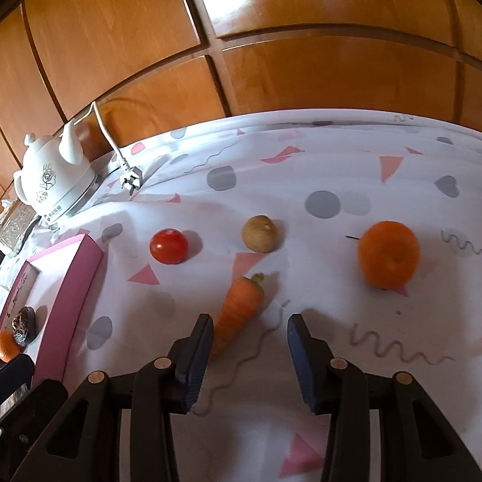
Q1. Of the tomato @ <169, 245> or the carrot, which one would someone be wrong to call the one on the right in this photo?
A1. The tomato

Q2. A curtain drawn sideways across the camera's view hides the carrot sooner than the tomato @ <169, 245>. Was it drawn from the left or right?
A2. Right

